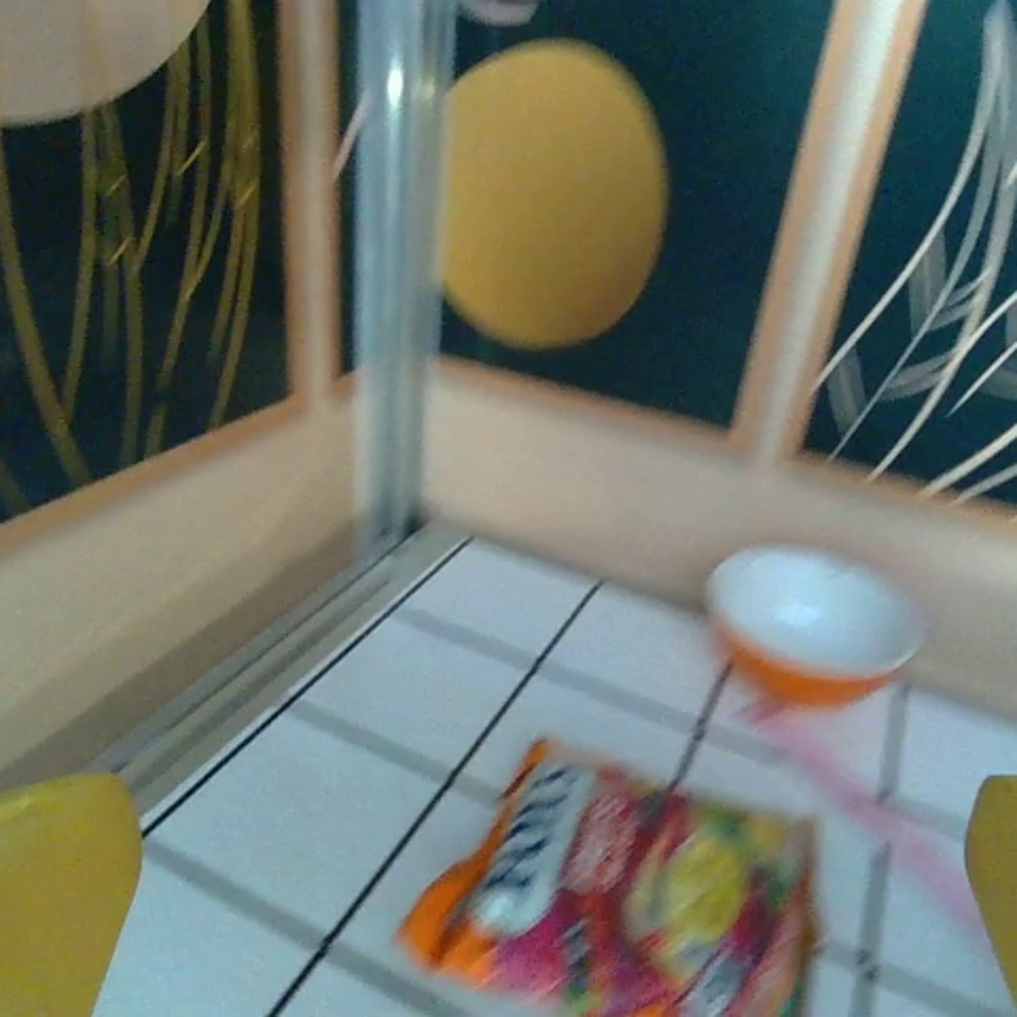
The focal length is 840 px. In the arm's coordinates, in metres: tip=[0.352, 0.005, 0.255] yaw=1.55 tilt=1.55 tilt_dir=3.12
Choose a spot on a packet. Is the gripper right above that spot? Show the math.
Packet: pixel (638, 886)
Going straight down, the gripper lands: below the image
Gap right in the image ~ 0.065 m
Gap up in the image ~ 0.154 m
Image right, in the arm's axes = (cos(yaw), sin(yaw)) = (cos(1.55), sin(1.55)) = (0.021, 1.000)
Image up, in the arm's axes = (-sin(yaw), cos(yaw)) = (-1.000, 0.021)
Move = gap right * image right + gap up * image up = 0.065 * (0.021, 1.000) + 0.154 * (-1.000, 0.021) = (-0.153, 0.068) m
Goal = tip + move = (0.352, 0.005) + (-0.153, 0.068) = (0.199, 0.073) m
Length of the move = sqrt((-0.153)**2 + 0.068**2) = 0.167 m
Lined up (within 0.02 m)? 0.167 >= 0.02, so no
